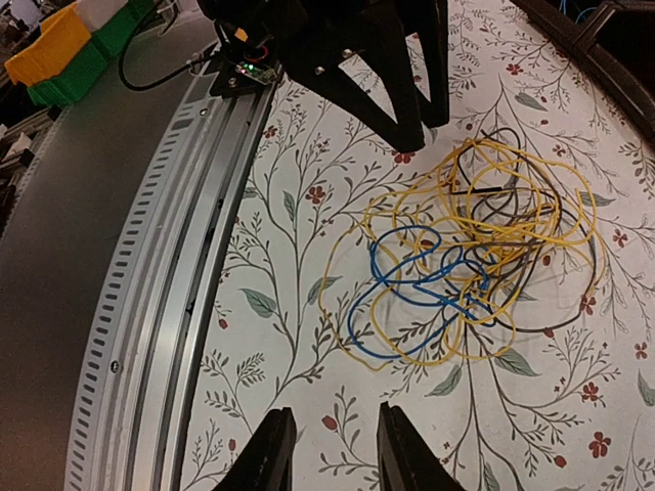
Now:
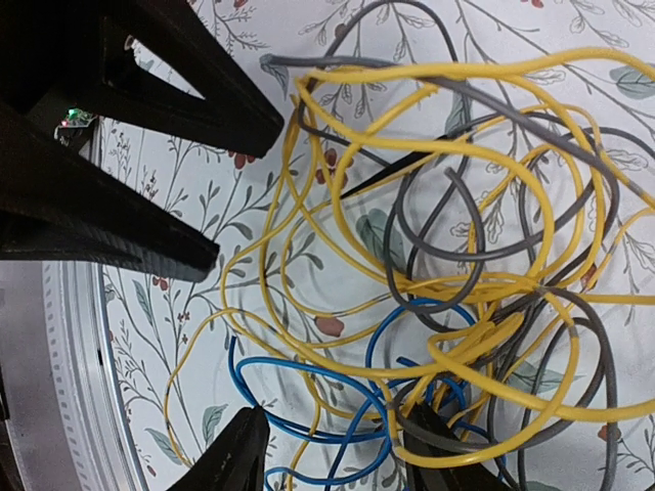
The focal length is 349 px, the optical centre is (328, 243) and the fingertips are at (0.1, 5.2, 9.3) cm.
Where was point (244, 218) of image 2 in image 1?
[393, 186]
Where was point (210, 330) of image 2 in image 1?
[347, 233]
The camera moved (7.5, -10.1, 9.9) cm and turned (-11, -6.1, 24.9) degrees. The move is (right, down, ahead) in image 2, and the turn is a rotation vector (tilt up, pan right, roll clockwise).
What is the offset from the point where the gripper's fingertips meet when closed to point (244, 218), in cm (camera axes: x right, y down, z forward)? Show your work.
Match in image 1: (393, 186)
Lens distortion: small
Without the rotation = (393, 186) rotated by (11, 6.1, -24.9) degrees = (388, 81)
Shift in x = 388 − 244 = 144 px
Pixels from centre = 388 − 328 = 60 px
Depth = (focal length × move right − pixels from centre × move ahead) / shift = (349 × 7.5 − 60 × 9.9) / 144 = (2617.5 − 594) / 144 = 2023.5 / 144 = 14.1 cm
Right of the camera = (x − centre x) × depth / focal length = (244 − 328) × 14.1 / 349 = -3.4 cm
Down from the camera = (y − centre y) × depth / focal length = (218 − 243) × 14.1 / 349 = -1.0 cm
From the fingertips = (right, down, depth) − fingertips = (-3.4, -1.0, 14.1) − (0.1, 5.2, 9.3) = (-3.5, -6.2, 4.8) cm
Between the fingers? no
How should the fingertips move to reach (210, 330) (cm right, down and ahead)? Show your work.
Match in image 1: (347, 233)
Lens distortion: small
Without the rotation = (347, 233) rotated by (11, 6.1, -24.9) degrees = (364, 151)
Shift in y = 151 − 330 = -179 px
Pixels from centre = 151 − 243 = -92 px
Depth = (focal length × move down − pixels from centre × move ahead) / shift = (349 × (-10.1) − (-92) × 9.9) / (-179) = (-3524.9 − (-910.8)) / (-179) = -2614.1 / (-179) = 14.6 cm
Right of the camera ≈ -5.3 cm
Down from the camera ≈ 3.9 cm
From the fingertips = (right, down, depth) − fingertips = (-5.3, 3.9, 14.6) − (0.1, 5.2, 9.3) = (-5.4, -1.3, 5.3) cm
Between the fingers? no
